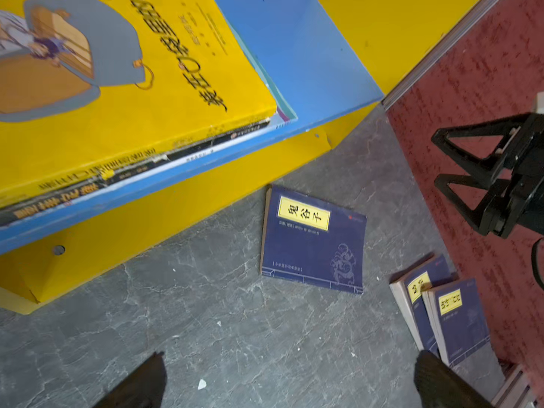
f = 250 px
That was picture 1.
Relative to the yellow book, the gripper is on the right.
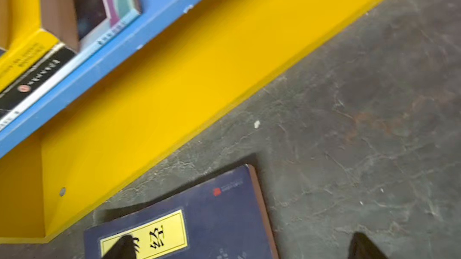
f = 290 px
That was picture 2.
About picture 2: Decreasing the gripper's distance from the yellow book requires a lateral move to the left.
